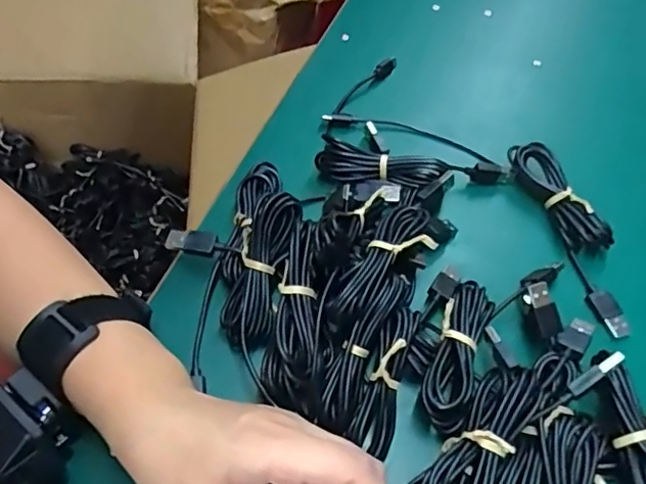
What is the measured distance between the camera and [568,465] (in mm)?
284

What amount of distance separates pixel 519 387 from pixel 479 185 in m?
0.167

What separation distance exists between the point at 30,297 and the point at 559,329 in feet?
0.983

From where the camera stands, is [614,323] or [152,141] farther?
[152,141]

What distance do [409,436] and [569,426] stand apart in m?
0.087

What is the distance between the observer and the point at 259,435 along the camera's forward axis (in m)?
0.249

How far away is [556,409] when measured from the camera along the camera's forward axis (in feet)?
0.929

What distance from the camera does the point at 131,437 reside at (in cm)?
25.9

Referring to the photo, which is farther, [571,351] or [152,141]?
[152,141]

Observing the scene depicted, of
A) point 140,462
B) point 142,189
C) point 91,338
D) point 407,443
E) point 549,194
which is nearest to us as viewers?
point 140,462

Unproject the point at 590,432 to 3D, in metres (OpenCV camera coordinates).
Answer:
(0.133, 0.095, 0.287)

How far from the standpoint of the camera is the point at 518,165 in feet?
1.321

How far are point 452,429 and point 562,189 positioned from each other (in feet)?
0.599

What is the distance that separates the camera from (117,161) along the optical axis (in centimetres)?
92.7

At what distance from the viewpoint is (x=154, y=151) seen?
96.3 centimetres

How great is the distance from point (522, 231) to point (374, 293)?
0.144 meters

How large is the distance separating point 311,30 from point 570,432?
0.876 m

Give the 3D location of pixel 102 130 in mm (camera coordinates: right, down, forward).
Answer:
(-363, -185, 951)

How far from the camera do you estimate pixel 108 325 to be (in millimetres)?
297

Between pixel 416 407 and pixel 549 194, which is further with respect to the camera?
pixel 549 194

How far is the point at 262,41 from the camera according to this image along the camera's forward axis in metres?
0.939

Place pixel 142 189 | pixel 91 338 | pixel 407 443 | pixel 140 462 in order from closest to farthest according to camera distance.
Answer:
pixel 140 462
pixel 91 338
pixel 407 443
pixel 142 189

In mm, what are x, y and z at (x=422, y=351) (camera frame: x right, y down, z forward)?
(57, 63, 329)
